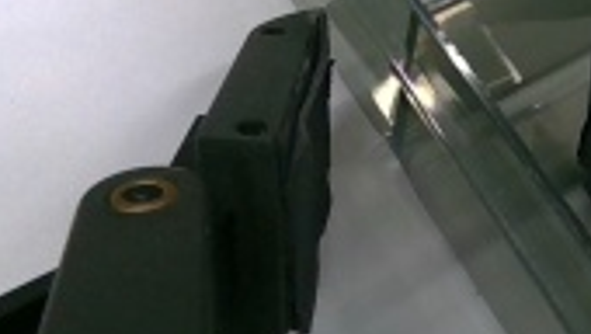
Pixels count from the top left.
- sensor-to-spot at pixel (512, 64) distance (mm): 90
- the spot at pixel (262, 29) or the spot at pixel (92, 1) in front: spot at pixel (262, 29)
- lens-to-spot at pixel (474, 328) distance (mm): 101
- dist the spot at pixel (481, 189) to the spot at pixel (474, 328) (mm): 34
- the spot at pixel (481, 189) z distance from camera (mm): 74
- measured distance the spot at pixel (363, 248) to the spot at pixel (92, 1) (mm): 58
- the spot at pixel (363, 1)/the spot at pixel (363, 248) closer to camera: spot at pixel (363, 1)
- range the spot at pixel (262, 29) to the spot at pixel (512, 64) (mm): 31
